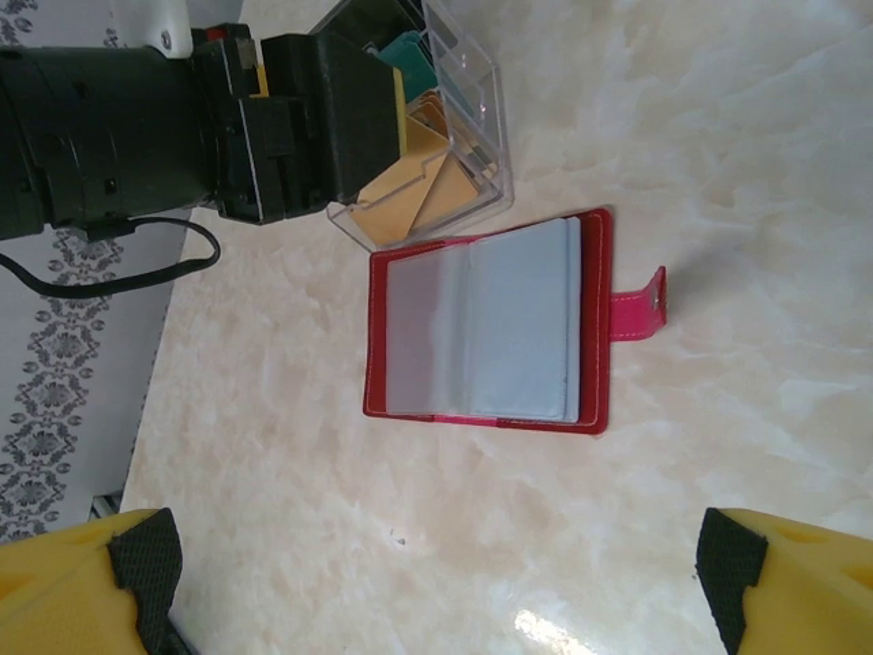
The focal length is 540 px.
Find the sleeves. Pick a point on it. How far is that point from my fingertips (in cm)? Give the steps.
Where the fingertips would meet: at (440, 536), depth ≈ 9.3 cm
Sleeves: at (478, 321), depth ≈ 28.3 cm
Ahead = object depth - fingertip depth = 28.3 - 9.3 = 19.0 cm
Right of the fingertips ≈ 2.1 cm
Down from the fingertips ≈ -4.2 cm
Distance = sqrt(ahead^2 + right^2 + down^2) = sqrt(19.0^2 + 2.1^2 + (-4.2)^2) = 19.6 cm
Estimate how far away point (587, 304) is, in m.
0.24
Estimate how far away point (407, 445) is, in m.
0.31
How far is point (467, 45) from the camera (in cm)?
30.4
